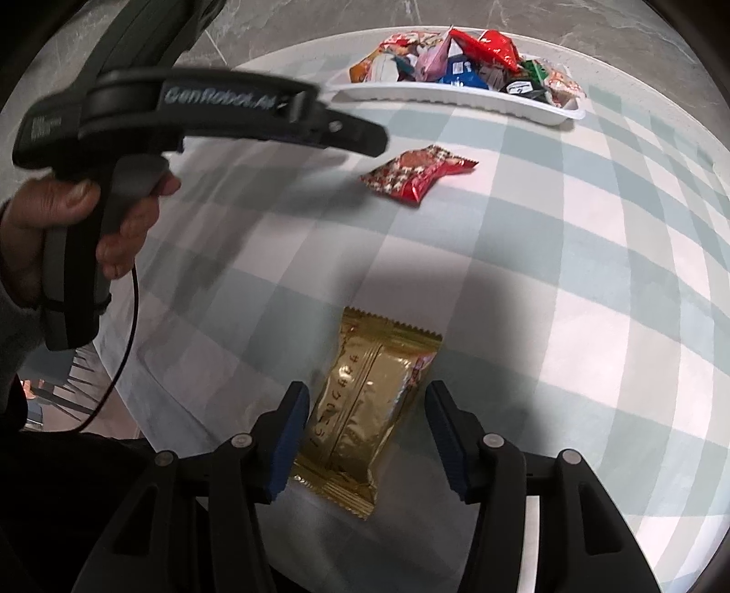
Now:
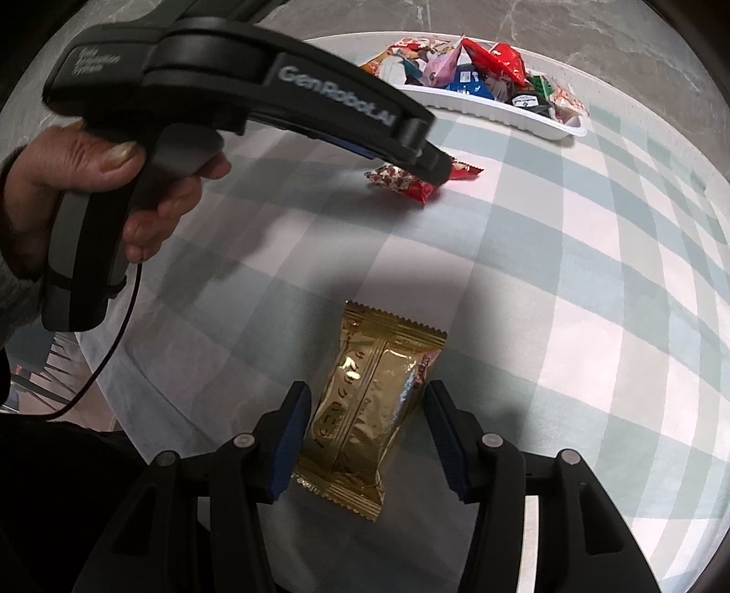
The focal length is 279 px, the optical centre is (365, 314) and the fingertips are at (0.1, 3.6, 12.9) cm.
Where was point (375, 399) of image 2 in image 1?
[368, 401]
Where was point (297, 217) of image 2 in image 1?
[297, 223]
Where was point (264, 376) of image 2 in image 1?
[270, 379]
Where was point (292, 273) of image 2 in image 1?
[293, 279]
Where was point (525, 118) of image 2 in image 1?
[520, 105]
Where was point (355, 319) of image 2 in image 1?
[352, 324]
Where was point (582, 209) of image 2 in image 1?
[584, 195]
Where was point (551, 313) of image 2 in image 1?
[552, 306]
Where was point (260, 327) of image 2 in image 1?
[266, 333]
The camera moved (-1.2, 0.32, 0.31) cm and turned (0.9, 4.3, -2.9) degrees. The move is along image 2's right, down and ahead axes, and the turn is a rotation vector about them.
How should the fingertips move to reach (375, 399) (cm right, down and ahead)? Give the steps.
Same point in image 1: (368, 401)
Lens distortion: small
Corrected for the turn = (368, 401) rotated by (-0.9, -4.3, 2.9) degrees = (342, 406)
Disparity in x = 342 - 375 = -33 px
Pixels from centre = 342 - 365 = -23 px
Depth = (focal length × move right - pixels from centre × move ahead) / disparity = (279 × (-1.2) - (-23) × 0.31) / (-33) = (-334.8 - (-7.13)) / (-33) = -327.67 / (-33) = 9.9 cm
Right of the camera = (x - centre x) × depth / focal length = (375 - 365) × 9.9 / 279 = 0.4 cm
Down from the camera = (y - centre y) × depth / focal length = (399 - 314) × 9.9 / 279 = 3.0 cm
From the fingertips = (right, down, depth) - fingertips = (0.4, 3.0, 9.9) - (0.1, 3.6, 12.9) = (0.3, -0.6, -3.0) cm
Is that point where the fingertips would close? maybe
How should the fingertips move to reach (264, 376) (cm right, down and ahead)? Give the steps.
Same point in image 1: (270, 379)
Lens distortion: small
Corrected for the turn = (270, 379) rotated by (-0.9, -4.3, 2.9) degrees = (242, 380)
Disparity in x = 242 - 264 = -22 px
Pixels from centre = 242 - 365 = -123 px
Depth = (focal length × move right - pixels from centre × move ahead) / disparity = (279 × (-1.2) - (-123) × 0.31) / (-22) = (-334.8 - (-38.13)) / (-22) = -296.67 / (-22) = 13.5 cm
Right of the camera ≈ -5.2 cm
Down from the camera ≈ 3.2 cm
From the fingertips = (right, down, depth) - fingertips = (-5.2, 3.2, 13.5) - (0.1, 3.6, 12.9) = (-5.3, -0.4, 0.6) cm
Is that point where the fingertips would close? no
